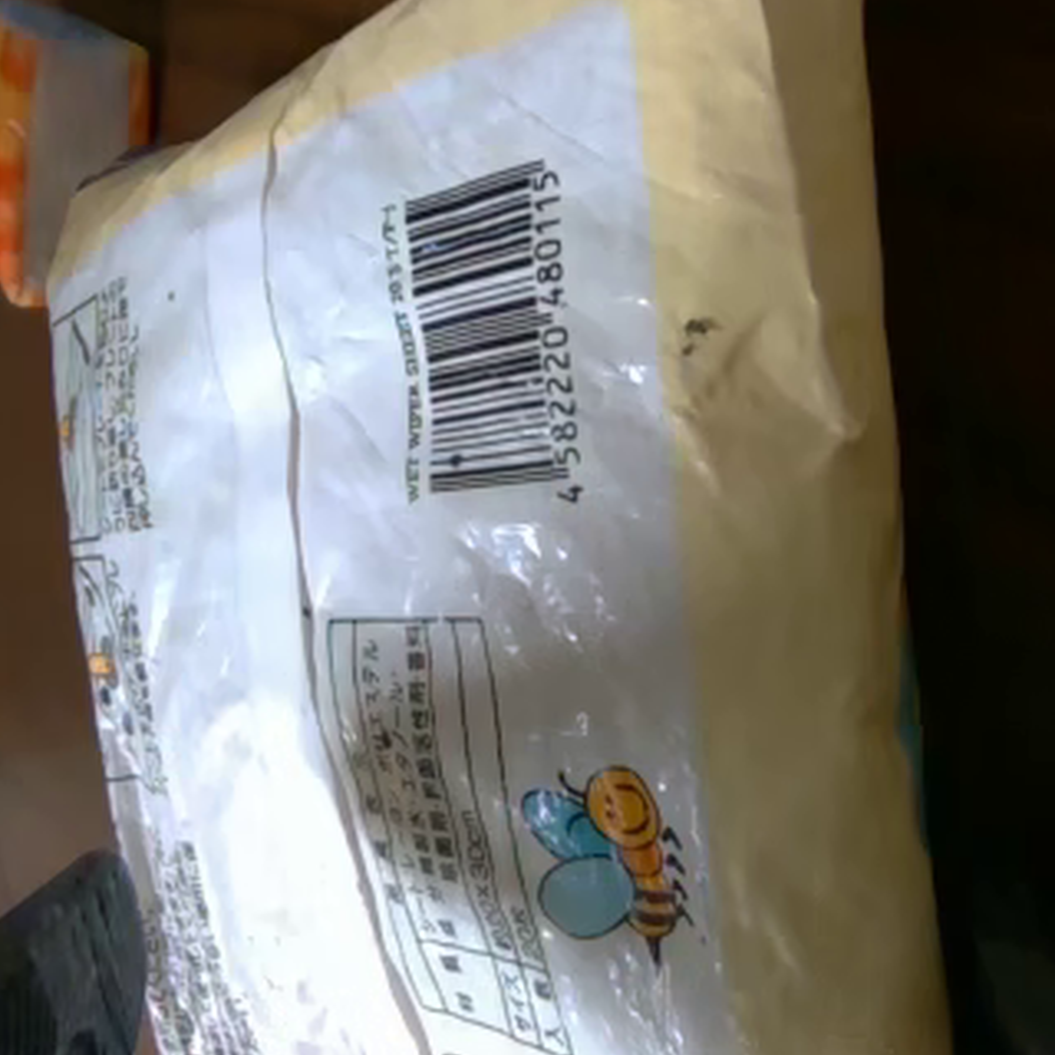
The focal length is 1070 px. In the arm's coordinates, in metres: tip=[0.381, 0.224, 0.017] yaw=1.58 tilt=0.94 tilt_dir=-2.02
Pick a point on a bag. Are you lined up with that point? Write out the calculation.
Bag: at (473, 344)
Spot straight below the gripper: (486, 915)
Offset right in the image ≈ 0.002 m
Offset up in the image ≈ 0.049 m
Image right, in the arm's axes = (cos(yaw), sin(yaw)) = (cos(1.58), sin(1.58)) = (-0.009, 1.000)
Image up, in the arm's axes = (-sin(yaw), cos(yaw)) = (-1.000, -0.009)
Move = offset right · image right + offset up · image up = 0.002 · (-0.009, 1.000) + 0.049 · (-1.000, -0.009) = (-0.049, 0.002) m
Goal = tip + move = (0.381, 0.224) + (-0.049, 0.002) = (0.332, 0.226) m
Distance to move = √((-0.049)² + 0.002²) = 0.049 m
Lined up (within 0.02 m)? 0.049 ≥ 0.02, so no
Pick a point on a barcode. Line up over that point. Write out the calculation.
Barcode: at (473, 219)
Spot straight below the gripper: (486, 915)
Offset right in the image ≈ 0.003 m
Offset up in the image ≈ 0.059 m
Image right, in the arm's axes = (cos(yaw), sin(yaw)) = (cos(1.58), sin(1.58)) = (-0.009, 1.000)
Image up, in the arm's axes = (-sin(yaw), cos(yaw)) = (-1.000, -0.009)
Move = offset right · image right + offset up · image up = 0.003 · (-0.009, 1.000) + 0.059 · (-1.000, -0.009) = (-0.059, 0.002) m
Goal = tip + move = (0.381, 0.224) + (-0.059, 0.002) = (0.322, 0.226) m
Distance to move = √((-0.059)² + 0.002²) = 0.059 m
Lined up already (within 0.02 m)? 0.059 ≥ 0.02, so no
